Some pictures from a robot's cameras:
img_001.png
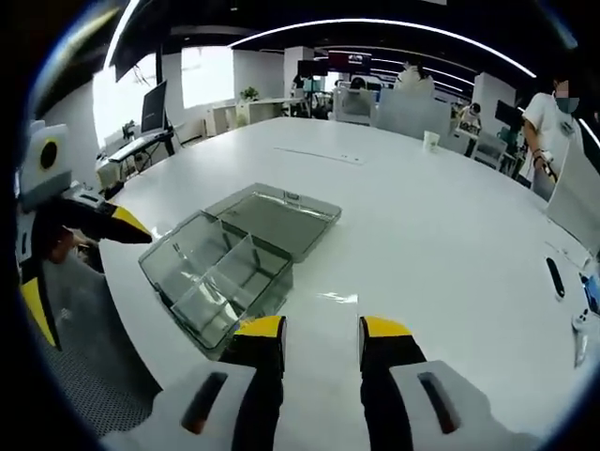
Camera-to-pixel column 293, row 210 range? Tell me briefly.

293 mm, roughly.

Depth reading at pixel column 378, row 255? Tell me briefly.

I'd say 250 mm.

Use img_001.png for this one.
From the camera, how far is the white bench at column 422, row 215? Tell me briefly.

Around 324 mm.

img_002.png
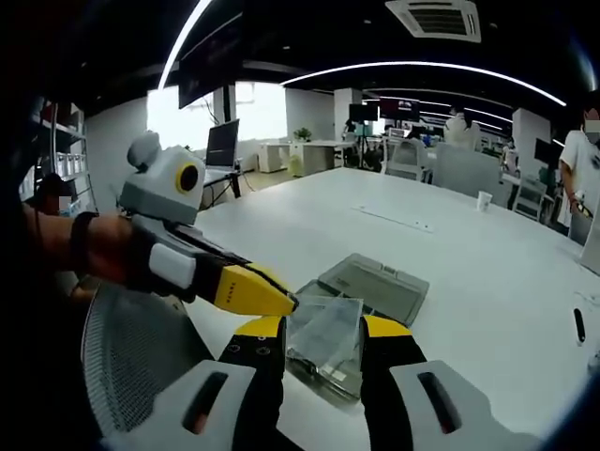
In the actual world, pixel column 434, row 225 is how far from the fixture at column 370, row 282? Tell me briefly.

It comes to 377 mm.

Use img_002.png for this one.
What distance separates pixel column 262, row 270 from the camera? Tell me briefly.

Estimated at 137 mm.

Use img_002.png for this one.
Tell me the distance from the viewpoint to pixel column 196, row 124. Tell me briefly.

3346 mm.

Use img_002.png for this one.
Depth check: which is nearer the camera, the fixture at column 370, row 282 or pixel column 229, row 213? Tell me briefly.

I'd say the fixture at column 370, row 282.

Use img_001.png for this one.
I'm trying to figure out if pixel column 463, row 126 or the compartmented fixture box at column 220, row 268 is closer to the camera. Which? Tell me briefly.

Should be the compartmented fixture box at column 220, row 268.

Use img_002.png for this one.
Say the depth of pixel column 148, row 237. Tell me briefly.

About 87 mm.

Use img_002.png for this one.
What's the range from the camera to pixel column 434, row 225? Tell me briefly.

Looks like 549 mm.

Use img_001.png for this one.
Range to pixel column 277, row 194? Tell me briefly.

Approximately 314 mm.

